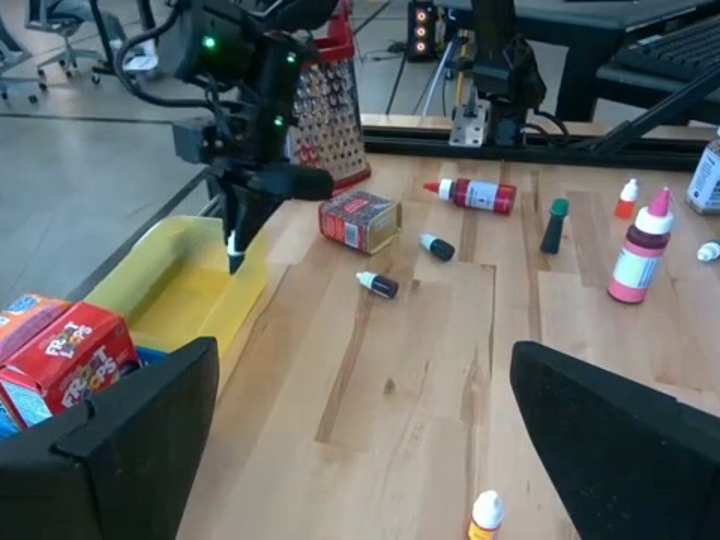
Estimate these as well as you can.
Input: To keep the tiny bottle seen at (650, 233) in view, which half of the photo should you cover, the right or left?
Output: left
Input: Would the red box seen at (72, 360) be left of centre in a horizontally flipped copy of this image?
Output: no
